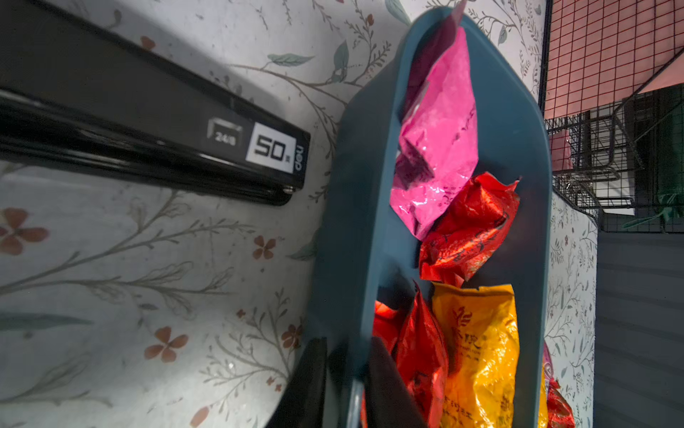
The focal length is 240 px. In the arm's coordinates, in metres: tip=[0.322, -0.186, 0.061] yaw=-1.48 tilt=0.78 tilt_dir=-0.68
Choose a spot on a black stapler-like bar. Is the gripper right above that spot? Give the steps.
Black stapler-like bar: at (147, 130)
Where the gripper would land: (340, 349)
Error right in the image: about -0.063 m
Error up in the image: about 0.070 m
Image right, in the arm's axes = (cos(yaw), sin(yaw)) = (cos(-1.48), sin(-1.48)) = (0.091, -0.996)
Image up, in the arm's axes = (-sin(yaw), cos(yaw)) = (0.996, 0.091)
Move = error right * image right + error up * image up = -0.063 * (0.091, -0.996) + 0.070 * (0.996, 0.091) = (0.064, 0.069) m
New position = tip + move = (0.322, -0.186) + (0.064, 0.069) = (0.386, -0.117) m
Length of the move = sqrt(0.064^2 + 0.069^2) = 0.094 m
Lined up (within 0.02 m)? 0.094 >= 0.02, so no
